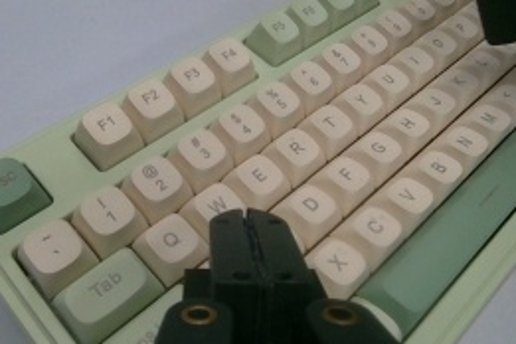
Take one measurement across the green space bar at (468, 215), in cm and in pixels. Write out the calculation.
True size ≈ 1.7 cm
Edges: (451, 198), (490, 236)
Size in the image = √((490 - 451)² + (236 - 198)²) = 54 px
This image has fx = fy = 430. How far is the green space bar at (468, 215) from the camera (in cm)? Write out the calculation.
Distance = focal length × true size / size in the image = 430 × 1.7 / 54 = 13.5 cm
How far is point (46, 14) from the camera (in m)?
0.239
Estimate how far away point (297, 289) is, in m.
0.075
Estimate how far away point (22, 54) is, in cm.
22.0
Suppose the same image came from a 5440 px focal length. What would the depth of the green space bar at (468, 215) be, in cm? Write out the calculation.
Distance = focal length × true size / size in the image = 5440 × 1.7 / 54 = 171.3 cm
